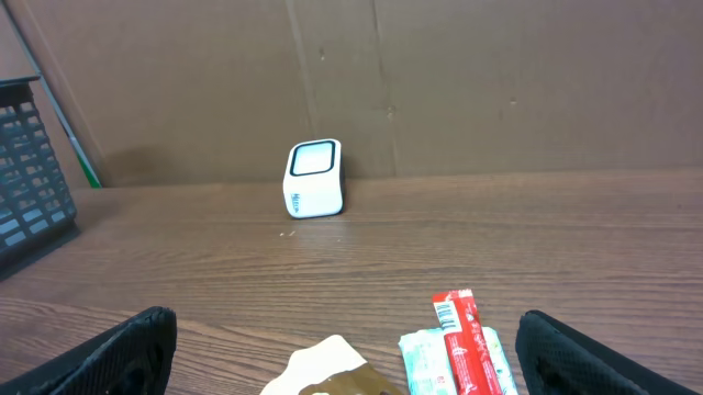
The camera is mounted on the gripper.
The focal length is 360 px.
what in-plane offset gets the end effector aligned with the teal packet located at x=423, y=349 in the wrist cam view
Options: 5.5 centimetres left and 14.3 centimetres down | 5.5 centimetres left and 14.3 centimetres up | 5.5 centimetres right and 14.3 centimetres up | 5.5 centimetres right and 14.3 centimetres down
5.5 centimetres right and 14.3 centimetres down
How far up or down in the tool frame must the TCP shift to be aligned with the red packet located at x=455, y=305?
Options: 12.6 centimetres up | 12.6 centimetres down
12.6 centimetres down
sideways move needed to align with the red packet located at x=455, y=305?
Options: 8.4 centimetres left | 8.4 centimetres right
8.4 centimetres right
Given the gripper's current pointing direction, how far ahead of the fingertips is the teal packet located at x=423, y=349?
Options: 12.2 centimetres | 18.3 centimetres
12.2 centimetres
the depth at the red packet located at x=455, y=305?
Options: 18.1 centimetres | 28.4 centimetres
28.4 centimetres
